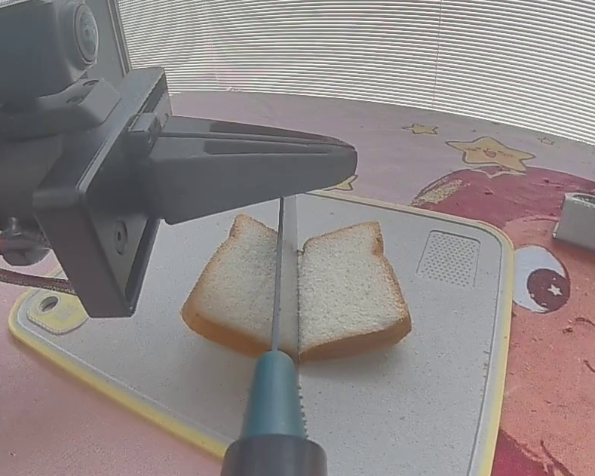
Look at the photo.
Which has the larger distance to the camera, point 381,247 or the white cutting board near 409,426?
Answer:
point 381,247
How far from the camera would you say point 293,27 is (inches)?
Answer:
36.4 in
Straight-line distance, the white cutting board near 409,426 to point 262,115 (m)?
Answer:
0.412 m
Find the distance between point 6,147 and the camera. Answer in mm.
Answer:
113 mm
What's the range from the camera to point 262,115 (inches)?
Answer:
18.6 in
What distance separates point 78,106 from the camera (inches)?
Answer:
4.4 in
